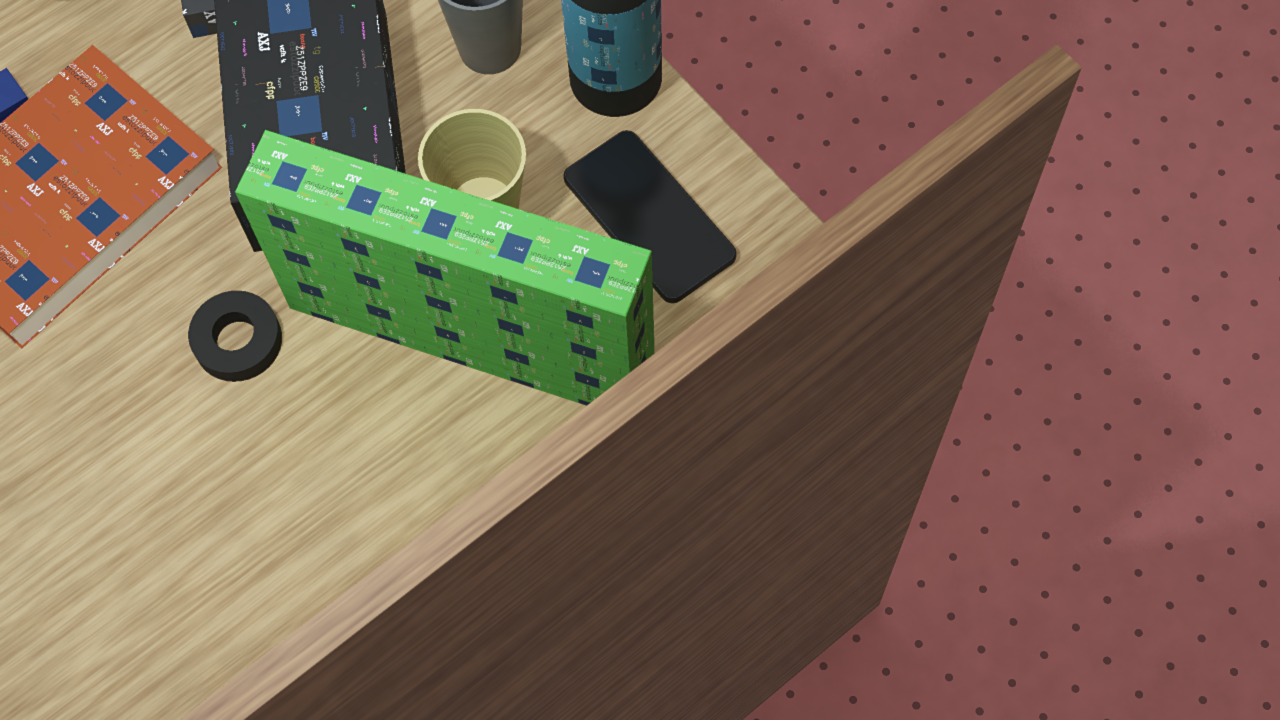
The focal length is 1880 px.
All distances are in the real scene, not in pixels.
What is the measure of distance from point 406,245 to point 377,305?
0.440 feet

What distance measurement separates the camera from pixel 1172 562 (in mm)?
2117

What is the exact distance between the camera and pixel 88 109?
1.498m

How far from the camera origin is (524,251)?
1.258 m

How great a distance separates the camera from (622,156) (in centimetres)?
149.8

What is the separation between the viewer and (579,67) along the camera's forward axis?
4.826 ft

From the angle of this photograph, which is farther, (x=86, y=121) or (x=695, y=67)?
(x=695, y=67)

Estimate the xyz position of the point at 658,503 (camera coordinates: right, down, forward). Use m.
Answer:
(0.011, 0.087, 1.136)

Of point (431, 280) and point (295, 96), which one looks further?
point (295, 96)

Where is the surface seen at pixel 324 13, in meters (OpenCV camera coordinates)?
(-0.246, -0.270, 1.464)

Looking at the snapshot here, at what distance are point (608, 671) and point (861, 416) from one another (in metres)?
0.273

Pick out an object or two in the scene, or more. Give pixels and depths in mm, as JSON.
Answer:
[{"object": "box", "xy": [306, 81], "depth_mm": 1441}, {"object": "cup", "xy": [475, 155], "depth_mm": 1473}]

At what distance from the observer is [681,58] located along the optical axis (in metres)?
2.381

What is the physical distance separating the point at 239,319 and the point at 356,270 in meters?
0.164

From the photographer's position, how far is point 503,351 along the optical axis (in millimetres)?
1381

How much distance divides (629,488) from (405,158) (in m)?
0.532

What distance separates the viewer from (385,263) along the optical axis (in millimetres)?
1303

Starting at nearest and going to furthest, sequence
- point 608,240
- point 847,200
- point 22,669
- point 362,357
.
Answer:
point 608,240
point 22,669
point 362,357
point 847,200
